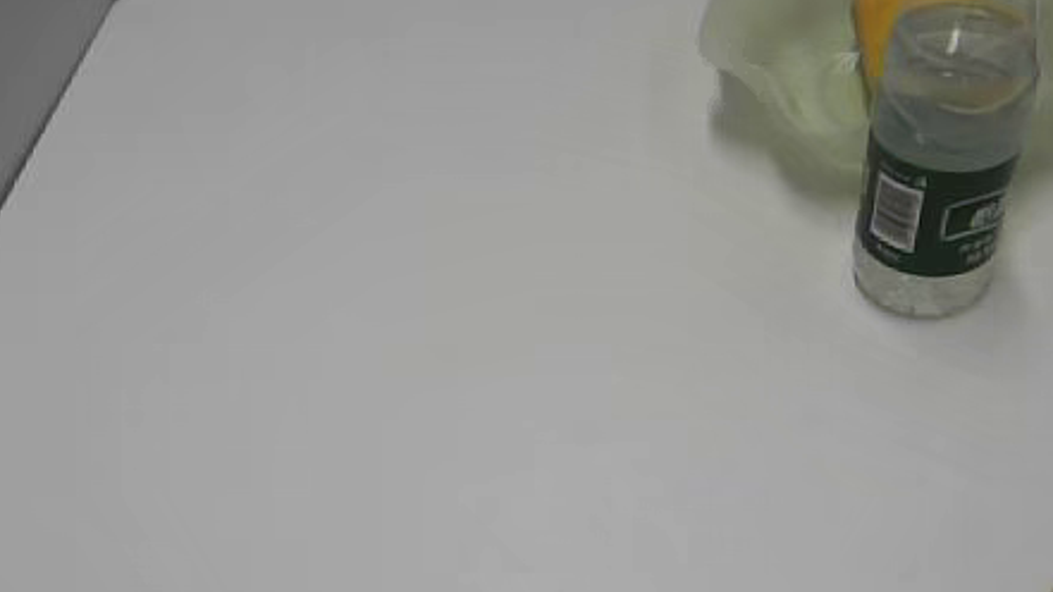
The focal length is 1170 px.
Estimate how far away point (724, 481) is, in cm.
43.1
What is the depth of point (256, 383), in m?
0.47
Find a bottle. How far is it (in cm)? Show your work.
Position in the image: (961, 63)
Edge pixels: (881, 78), (1029, 114)
Apparent span = √((1029 - 881)² + (114 - 78)²) = 152 px
True span ≈ 5.5 cm
Distance = focal length × true span / apparent span = 1170 × 5.5 / 152 = 42.3 cm
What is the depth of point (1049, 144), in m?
0.57
